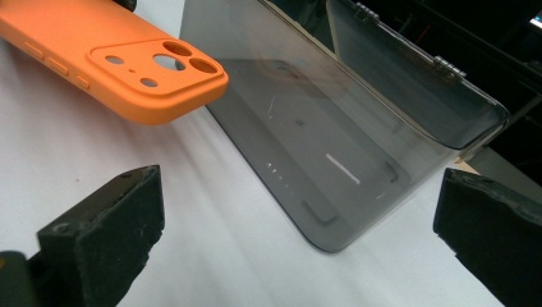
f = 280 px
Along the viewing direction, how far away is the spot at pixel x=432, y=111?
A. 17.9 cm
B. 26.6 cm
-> B. 26.6 cm
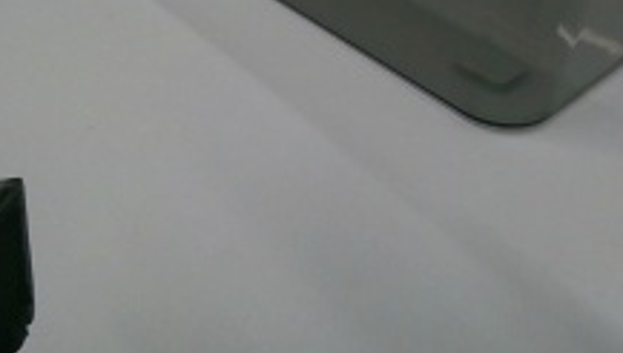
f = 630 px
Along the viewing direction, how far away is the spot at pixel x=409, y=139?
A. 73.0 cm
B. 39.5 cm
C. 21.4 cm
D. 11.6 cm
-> C. 21.4 cm
